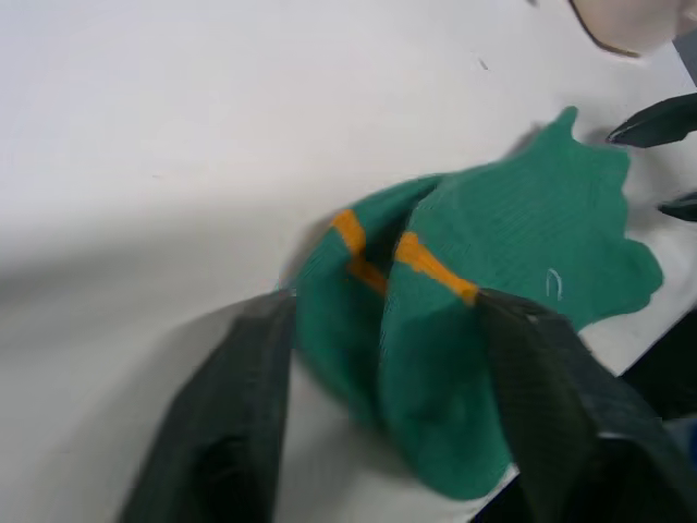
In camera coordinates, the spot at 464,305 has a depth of 11cm.
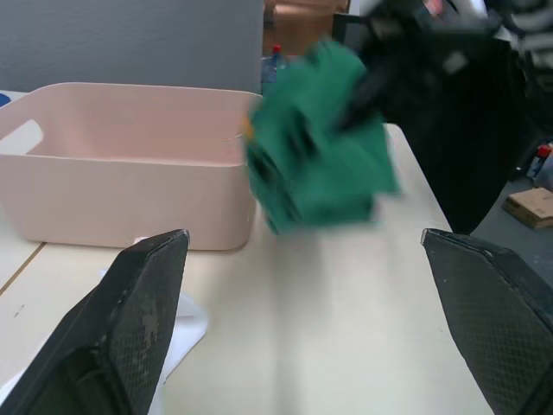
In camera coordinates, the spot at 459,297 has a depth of 8cm.
